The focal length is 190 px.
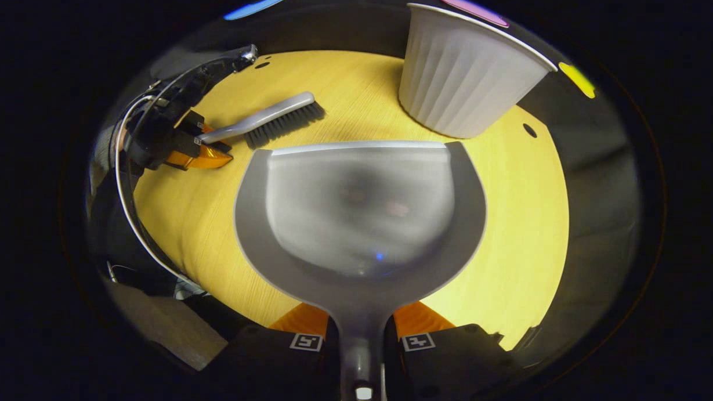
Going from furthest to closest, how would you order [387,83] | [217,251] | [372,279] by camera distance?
1. [387,83]
2. [217,251]
3. [372,279]

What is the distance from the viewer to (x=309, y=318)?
90 mm

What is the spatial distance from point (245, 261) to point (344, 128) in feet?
0.85

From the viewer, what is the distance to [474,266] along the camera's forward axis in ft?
0.64

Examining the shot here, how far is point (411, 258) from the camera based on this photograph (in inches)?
5.77

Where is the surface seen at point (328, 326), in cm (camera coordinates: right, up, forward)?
(-1.6, -8.1, 8.2)

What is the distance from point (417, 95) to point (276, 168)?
21.9cm

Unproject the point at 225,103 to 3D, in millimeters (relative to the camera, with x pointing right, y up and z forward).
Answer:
(-331, 286, 320)

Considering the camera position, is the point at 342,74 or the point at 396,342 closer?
the point at 396,342

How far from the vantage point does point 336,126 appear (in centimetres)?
27.0

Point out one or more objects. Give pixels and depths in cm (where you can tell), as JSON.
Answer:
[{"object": "ribbed white garbage bin", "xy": [466, 82], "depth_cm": 13.9}, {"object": "dustpan", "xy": [358, 215], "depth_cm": 16.5}, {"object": "table", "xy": [521, 226]}, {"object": "trailing white cable", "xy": [125, 202]}]

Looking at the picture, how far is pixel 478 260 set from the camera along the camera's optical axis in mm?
197

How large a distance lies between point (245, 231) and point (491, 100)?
301 millimetres

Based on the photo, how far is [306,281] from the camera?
128 millimetres

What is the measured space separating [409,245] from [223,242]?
0.24 m

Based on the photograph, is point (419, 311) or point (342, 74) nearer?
point (419, 311)

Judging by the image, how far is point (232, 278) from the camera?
0.612ft

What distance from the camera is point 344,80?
0.32 meters
